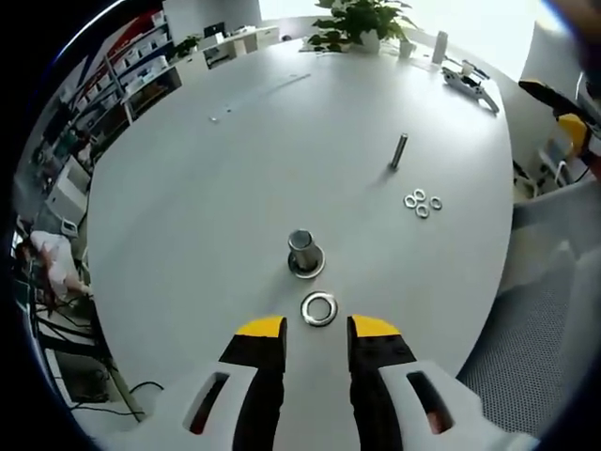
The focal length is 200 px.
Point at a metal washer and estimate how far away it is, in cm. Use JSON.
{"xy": [320, 295], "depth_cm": 19.5}
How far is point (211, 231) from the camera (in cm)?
23.3
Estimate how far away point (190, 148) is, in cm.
31.8
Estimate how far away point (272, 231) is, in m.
0.23
